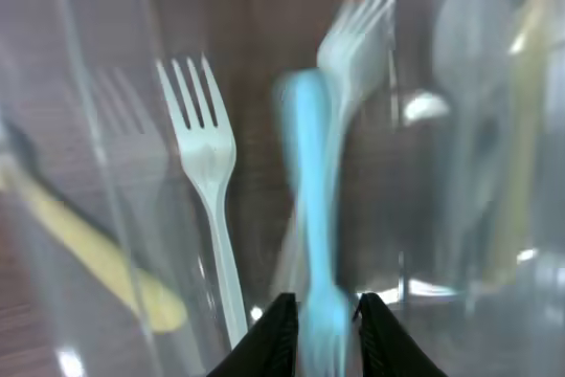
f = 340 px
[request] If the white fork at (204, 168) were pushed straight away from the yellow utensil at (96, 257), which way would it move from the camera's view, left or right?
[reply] right
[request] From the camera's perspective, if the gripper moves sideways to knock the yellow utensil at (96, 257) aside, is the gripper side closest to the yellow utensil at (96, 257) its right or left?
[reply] left
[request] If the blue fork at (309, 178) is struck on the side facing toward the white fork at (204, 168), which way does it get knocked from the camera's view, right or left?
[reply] right
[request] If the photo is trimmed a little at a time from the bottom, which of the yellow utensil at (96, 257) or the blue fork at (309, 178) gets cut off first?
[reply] the yellow utensil
